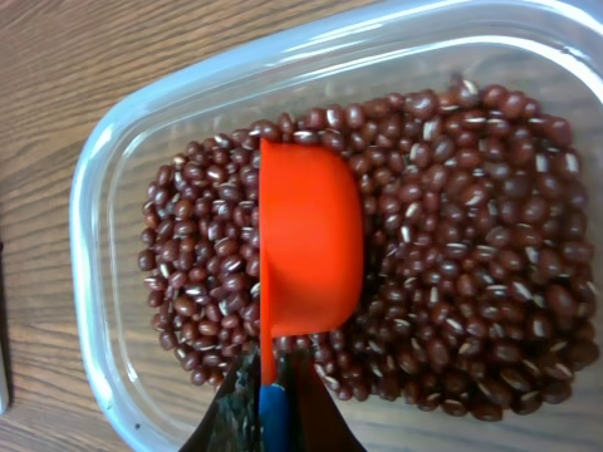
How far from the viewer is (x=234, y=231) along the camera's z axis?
0.139 metres

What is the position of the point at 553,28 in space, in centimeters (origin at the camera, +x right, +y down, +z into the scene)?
(8.3, -6.5, 13.6)

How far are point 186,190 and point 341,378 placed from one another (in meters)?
0.085

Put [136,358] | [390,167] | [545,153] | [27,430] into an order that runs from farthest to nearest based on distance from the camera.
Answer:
[27,430]
[136,358]
[390,167]
[545,153]

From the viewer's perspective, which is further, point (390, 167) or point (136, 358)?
point (136, 358)

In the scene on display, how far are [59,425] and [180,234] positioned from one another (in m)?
0.198

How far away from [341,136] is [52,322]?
230 millimetres

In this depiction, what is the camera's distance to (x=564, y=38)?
136 mm

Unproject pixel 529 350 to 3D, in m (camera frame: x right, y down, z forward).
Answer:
(0.060, 0.033, 0.109)

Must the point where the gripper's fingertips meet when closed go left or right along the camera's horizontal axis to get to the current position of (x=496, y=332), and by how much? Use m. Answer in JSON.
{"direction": "right", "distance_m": 0.057}

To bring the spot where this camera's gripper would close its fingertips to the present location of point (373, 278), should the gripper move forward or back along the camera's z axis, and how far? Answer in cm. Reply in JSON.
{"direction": "forward", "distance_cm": 3.6}

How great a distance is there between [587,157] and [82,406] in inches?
11.19

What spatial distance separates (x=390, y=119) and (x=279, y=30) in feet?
0.289

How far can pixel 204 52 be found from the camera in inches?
7.81

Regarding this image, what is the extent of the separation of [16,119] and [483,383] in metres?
0.305

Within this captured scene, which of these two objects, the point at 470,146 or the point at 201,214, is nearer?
the point at 470,146

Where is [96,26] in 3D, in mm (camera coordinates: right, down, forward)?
(-119, -115, 229)

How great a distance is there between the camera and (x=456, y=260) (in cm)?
11.9

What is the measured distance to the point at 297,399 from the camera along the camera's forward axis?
7.0cm

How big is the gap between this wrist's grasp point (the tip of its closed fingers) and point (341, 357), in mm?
47

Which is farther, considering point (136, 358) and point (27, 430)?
point (27, 430)

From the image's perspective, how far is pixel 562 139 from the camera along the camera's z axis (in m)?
0.102

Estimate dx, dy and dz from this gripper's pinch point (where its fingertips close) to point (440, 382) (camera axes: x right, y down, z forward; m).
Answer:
(0.045, 0.011, 0.026)

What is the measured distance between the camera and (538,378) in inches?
4.21

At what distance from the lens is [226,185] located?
141 millimetres

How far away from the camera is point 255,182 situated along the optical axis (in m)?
0.137

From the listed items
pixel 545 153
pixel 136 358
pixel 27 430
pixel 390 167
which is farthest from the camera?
pixel 27 430
